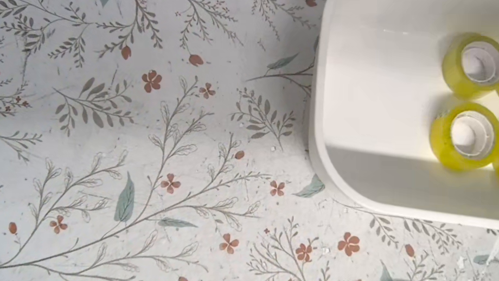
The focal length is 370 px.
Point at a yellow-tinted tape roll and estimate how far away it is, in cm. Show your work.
Pixel: (464, 131)
Edge pixels: (458, 105), (473, 168)
Size in pixels = √((473 − 458)² + (168 − 105)²) = 65 px
True size ≈ 4.8 cm
Depth = focal length × true size ÷ size in pixels = 370 × 4.8 ÷ 65 = 27.3 cm
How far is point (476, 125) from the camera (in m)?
0.297
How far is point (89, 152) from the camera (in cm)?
28.7
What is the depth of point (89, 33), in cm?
30.3
